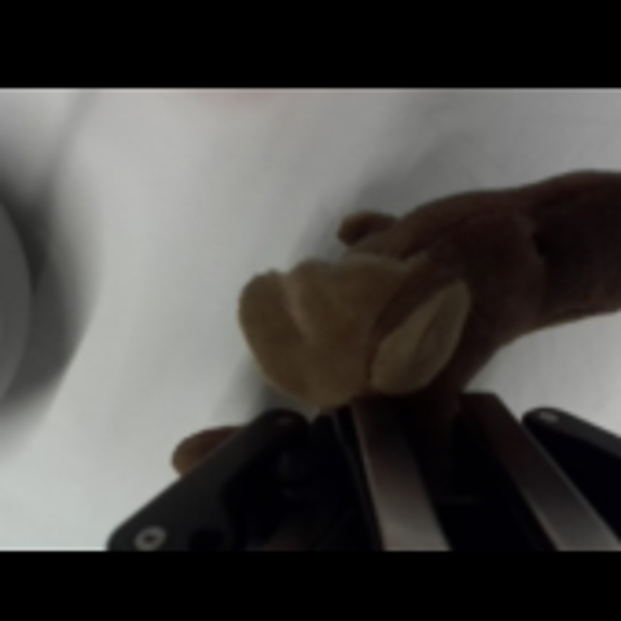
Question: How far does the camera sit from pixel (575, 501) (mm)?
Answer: About 77 millimetres.

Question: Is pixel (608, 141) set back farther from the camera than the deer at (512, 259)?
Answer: Yes.

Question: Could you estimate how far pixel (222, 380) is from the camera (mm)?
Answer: About 229 millimetres.

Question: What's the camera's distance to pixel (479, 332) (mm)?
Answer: About 120 millimetres.

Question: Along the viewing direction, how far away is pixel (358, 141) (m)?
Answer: About 0.208 metres.

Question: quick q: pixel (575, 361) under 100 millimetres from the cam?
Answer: No.

